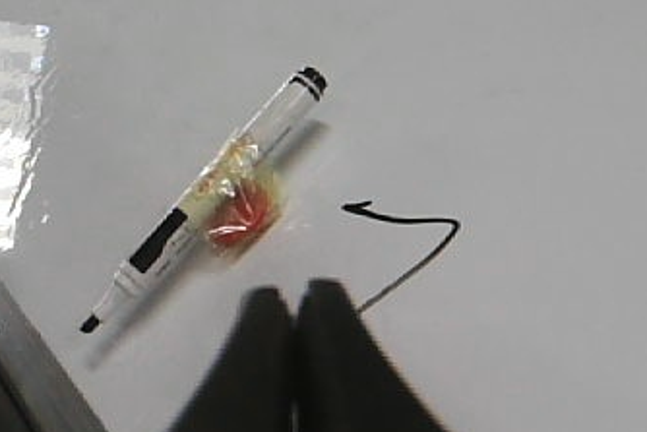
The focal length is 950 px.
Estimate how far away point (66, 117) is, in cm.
54.6
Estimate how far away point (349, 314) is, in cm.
10.0
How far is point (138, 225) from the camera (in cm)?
43.2
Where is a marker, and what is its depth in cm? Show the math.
Location: (281, 113)
Endpoints: (87, 332), (317, 72)
Span in pixels = √((317 - 87)² + (332 - 72)²) = 347 px
Actual span ≈ 14.1 cm
Distance from the camera = focal length · actual span / span in pixels = 950 · 14.1 / 347 = 38.6 cm
